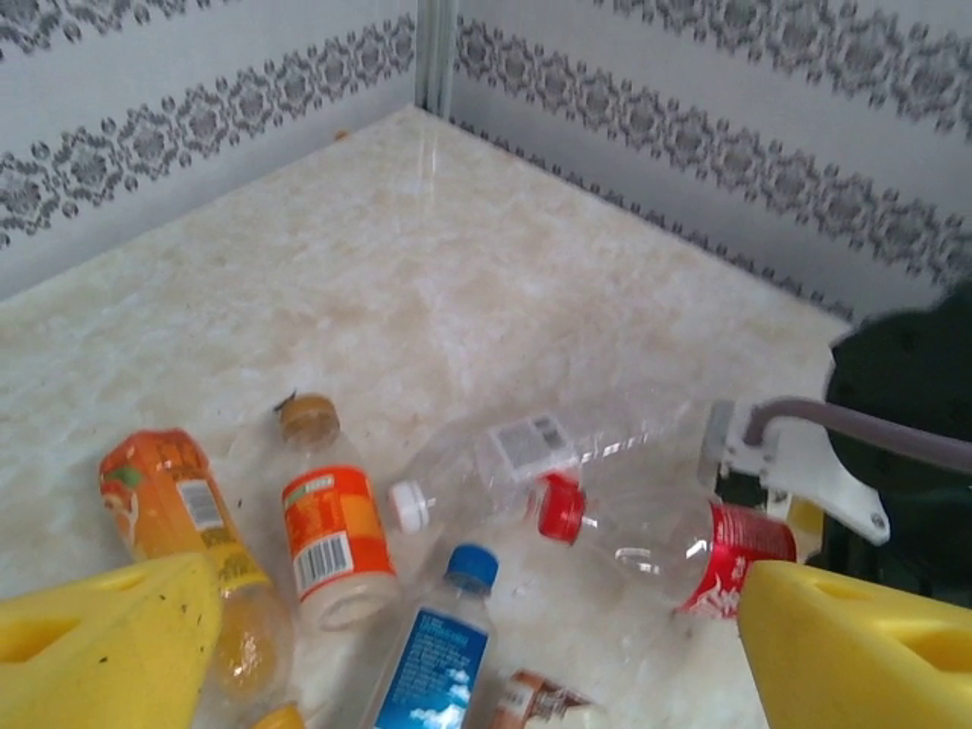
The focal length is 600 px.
Query: Going left to right through the image, is the orange bottle at x=160, y=492 the first of the orange bottle at x=160, y=492 and the blue-labelled bottle at x=427, y=687 you would count?
Result: Yes.
Query: Which object has less sideways clearance from the picture's left border, the orange bottle at x=160, y=492 or the blue-labelled bottle at x=427, y=687?
Result: The orange bottle.
Query: Printing this photo line by line beginning at the top, would the orange bottle at x=160, y=492 start printing later than the blue-labelled bottle at x=427, y=687?
Result: No.
